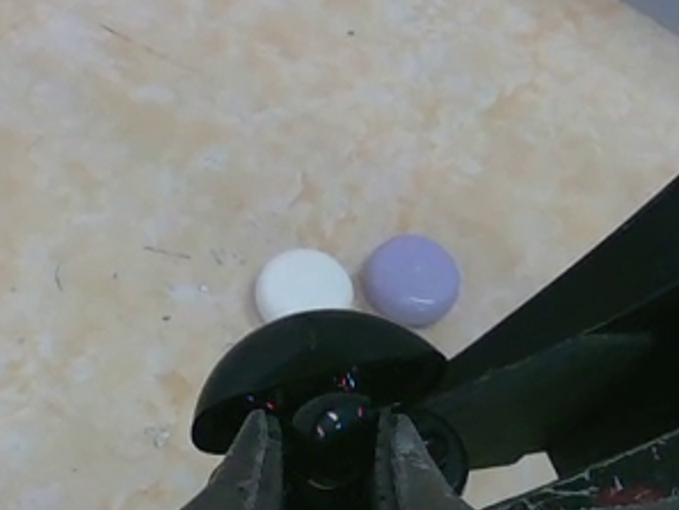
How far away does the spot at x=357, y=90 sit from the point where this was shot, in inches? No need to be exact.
22 inches
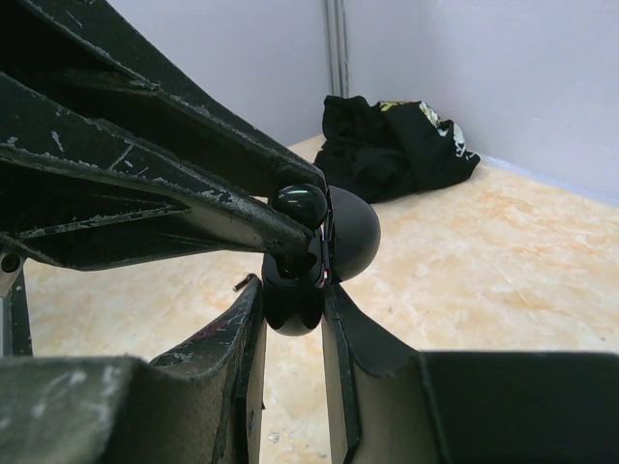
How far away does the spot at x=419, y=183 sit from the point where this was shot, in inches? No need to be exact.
23 inches
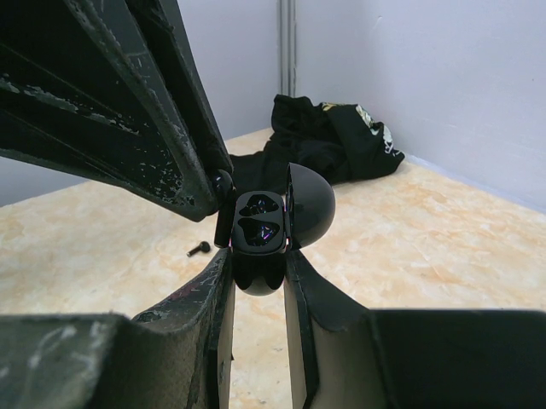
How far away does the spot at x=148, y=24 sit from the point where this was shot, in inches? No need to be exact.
3 inches
